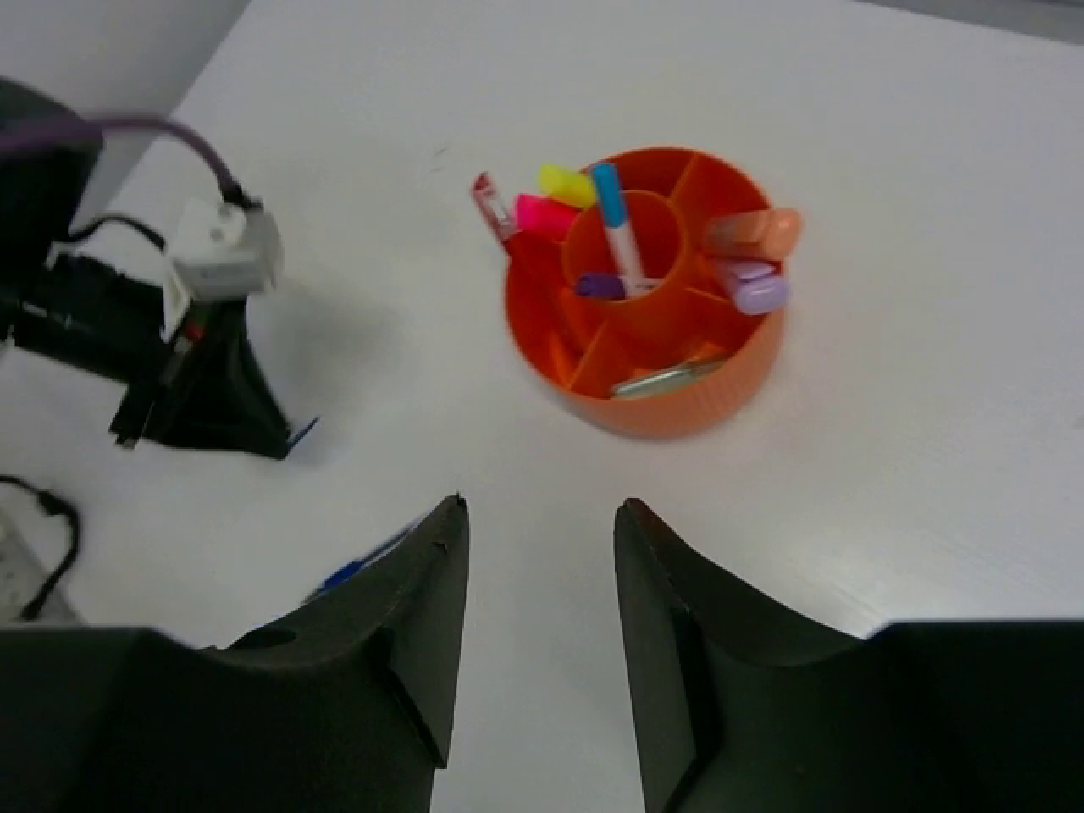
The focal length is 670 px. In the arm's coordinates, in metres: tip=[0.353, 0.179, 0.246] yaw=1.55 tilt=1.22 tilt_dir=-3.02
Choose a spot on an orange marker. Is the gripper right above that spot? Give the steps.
Orange marker: at (754, 236)
Where the gripper would land: (718, 592)
Gap right in the image ≈ 0.048 m
Gap up in the image ≈ 0.140 m
Image right, in the arm's axes = (cos(yaw), sin(yaw)) = (cos(1.55), sin(1.55)) = (0.021, 1.000)
Image up, in the arm's axes = (-sin(yaw), cos(yaw)) = (-1.000, 0.021)
Move = gap right × image right + gap up × image up = 0.048 × (0.021, 1.000) + 0.140 × (-1.000, 0.021) = (-0.139, 0.051) m
New position = tip + move = (0.353, 0.179) + (-0.139, 0.051) = (0.214, 0.230) m
Distance to move = √((-0.139)² + 0.051²) = 0.148 m
Lined up (within 0.02 m)? 0.148 ≥ 0.02, so no
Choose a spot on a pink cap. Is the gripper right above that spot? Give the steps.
Pink cap: at (539, 215)
Where the gripper would land: (718, 592)
Gap right in the image ≈ -0.061 m
Gap up in the image ≈ 0.192 m
Image right, in the arm's axes = (cos(yaw), sin(yaw)) = (cos(1.55), sin(1.55)) = (0.021, 1.000)
Image up, in the arm's axes = (-sin(yaw), cos(yaw)) = (-1.000, 0.021)
Move = gap right × image right + gap up × image up = -0.061 × (0.021, 1.000) + 0.192 × (-1.000, 0.021) = (-0.193, -0.057) m
New position = tip + move = (0.353, 0.179) + (-0.193, -0.057) = (0.160, 0.122) m
Distance to move = √((-0.193)² + (-0.057)²) = 0.201 m
Lined up (within 0.02 m)? 0.201 ≥ 0.02, so no
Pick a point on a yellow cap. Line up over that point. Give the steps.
Yellow cap: at (563, 185)
Where the gripper would land: (718, 592)
Gap right in the image ≈ -0.045 m
Gap up in the image ≈ 0.203 m
Image right, in the arm's axes = (cos(yaw), sin(yaw)) = (cos(1.55), sin(1.55)) = (0.021, 1.000)
Image up, in the arm's axes = (-sin(yaw), cos(yaw)) = (-1.000, 0.021)
Move = gap right × image right + gap up × image up = -0.045 × (0.021, 1.000) + 0.203 × (-1.000, 0.021) = (-0.204, -0.041) m
New position = tip + move = (0.353, 0.179) + (-0.204, -0.041) = (0.149, 0.138) m
Distance to move = √((-0.204)² + (-0.041)²) = 0.208 m
Lined up already (within 0.02 m)? 0.208 ≥ 0.02, so no
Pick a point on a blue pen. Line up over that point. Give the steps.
Blue pen: at (603, 173)
Where the gripper would land: (718, 592)
Gap right in the image ≈ -0.016 m
Gap up in the image ≈ 0.186 m
Image right, in the arm's axes = (cos(yaw), sin(yaw)) = (cos(1.55), sin(1.55)) = (0.021, 1.000)
Image up, in the arm's axes = (-sin(yaw), cos(yaw)) = (-1.000, 0.021)
Move = gap right × image right + gap up × image up = -0.016 × (0.021, 1.000) + 0.186 × (-1.000, 0.021) = (-0.186, -0.012) m
New position = tip + move = (0.353, 0.179) + (-0.186, -0.012) = (0.167, 0.167) m
Distance to move = √((-0.186)² + (-0.012)²) = 0.186 m
Lined up already (within 0.02 m)? 0.186 ≥ 0.02, so no
